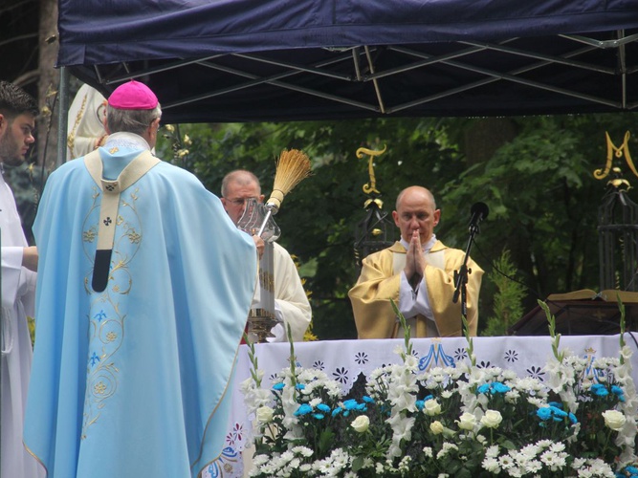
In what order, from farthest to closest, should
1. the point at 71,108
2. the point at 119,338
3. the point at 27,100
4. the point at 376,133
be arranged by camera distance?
the point at 376,133 → the point at 71,108 → the point at 27,100 → the point at 119,338

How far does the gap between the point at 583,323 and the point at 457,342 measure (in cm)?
119

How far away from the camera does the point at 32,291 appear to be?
10948 mm

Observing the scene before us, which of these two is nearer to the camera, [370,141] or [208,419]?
[208,419]

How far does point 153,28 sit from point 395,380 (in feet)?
8.03

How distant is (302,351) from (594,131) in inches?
468

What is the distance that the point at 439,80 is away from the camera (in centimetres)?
1378

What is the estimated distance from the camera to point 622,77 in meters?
13.1

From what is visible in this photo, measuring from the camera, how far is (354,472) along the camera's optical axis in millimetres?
9204

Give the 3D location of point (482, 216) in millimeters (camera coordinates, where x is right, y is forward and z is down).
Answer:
(823, 11003, -113)

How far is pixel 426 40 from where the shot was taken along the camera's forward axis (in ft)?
33.1

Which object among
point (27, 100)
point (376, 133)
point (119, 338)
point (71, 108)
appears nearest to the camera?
point (119, 338)

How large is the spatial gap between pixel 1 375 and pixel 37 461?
0.60m

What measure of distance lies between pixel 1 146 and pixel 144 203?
218cm

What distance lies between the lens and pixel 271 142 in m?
24.2

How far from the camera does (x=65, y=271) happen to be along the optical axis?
30.8ft

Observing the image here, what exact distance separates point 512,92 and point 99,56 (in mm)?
3800

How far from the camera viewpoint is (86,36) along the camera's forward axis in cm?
1082

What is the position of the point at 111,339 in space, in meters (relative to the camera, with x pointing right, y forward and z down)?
(-0.86, 9.01, 0.42)

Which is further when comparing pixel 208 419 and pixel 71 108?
pixel 71 108

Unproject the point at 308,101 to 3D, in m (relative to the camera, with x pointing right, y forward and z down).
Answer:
(-0.07, 14.12, -0.89)

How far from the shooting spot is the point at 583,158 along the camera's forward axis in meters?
20.4

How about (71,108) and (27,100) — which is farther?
(71,108)
